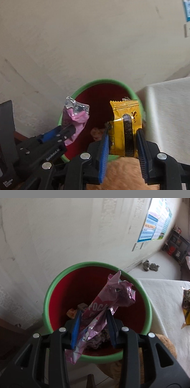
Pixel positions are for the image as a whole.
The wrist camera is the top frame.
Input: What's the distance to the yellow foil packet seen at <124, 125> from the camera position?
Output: Approximately 0.111 m
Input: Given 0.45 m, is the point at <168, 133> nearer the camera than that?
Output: Yes
